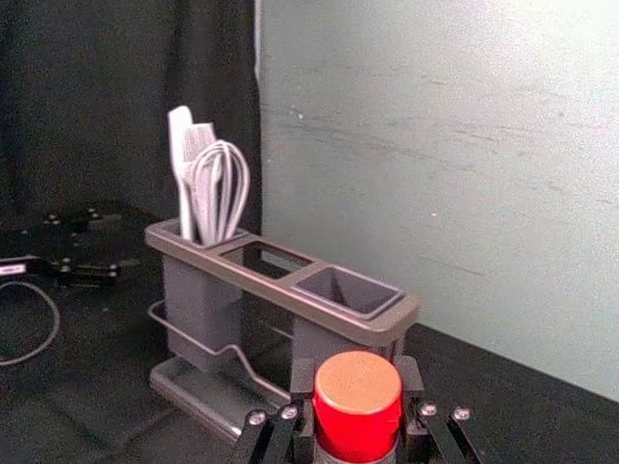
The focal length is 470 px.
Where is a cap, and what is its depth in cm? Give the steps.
Location: (359, 386)
Opposite edges: (314, 407), (401, 407)
Apparent size = 401 - 314 = 87 px
True size ~ 2.5 cm
Distance from the camera = focal length * true size / apparent size = 470 * 2.5 / 87 = 13.5 cm
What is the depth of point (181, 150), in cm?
39.0
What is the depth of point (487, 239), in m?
0.82
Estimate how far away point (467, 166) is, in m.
0.81
